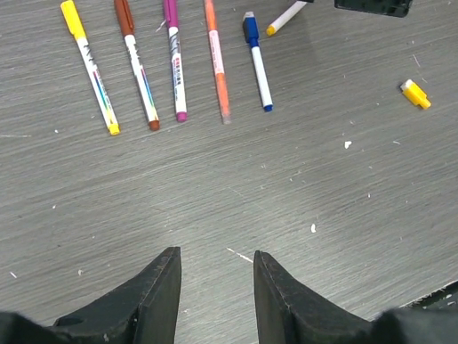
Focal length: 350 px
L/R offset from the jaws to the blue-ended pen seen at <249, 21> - 3 cm right
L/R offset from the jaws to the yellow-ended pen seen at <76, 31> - 14 cm left
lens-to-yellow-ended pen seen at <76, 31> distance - 34 cm
